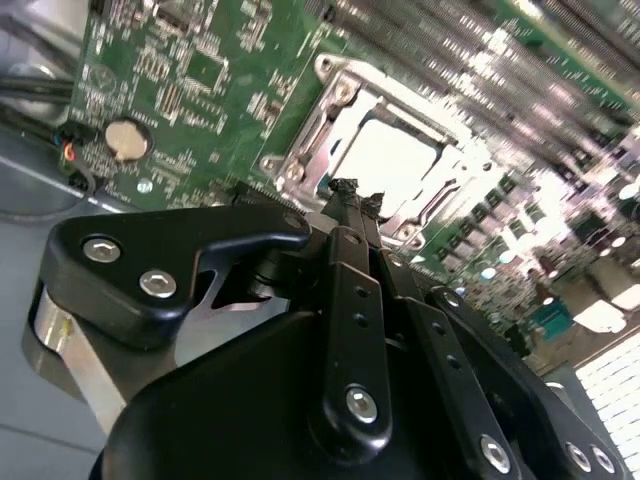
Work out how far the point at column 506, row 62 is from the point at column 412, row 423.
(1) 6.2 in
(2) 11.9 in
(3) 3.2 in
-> (1) 6.2 in
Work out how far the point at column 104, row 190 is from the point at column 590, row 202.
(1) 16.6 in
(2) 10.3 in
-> (2) 10.3 in
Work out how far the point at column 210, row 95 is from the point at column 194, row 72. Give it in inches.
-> 0.5 in
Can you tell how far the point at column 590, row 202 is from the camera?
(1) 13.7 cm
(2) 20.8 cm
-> (2) 20.8 cm
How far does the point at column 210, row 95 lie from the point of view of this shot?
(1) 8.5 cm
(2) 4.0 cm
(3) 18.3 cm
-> (3) 18.3 cm
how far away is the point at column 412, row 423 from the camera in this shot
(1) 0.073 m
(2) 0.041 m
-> (1) 0.073 m
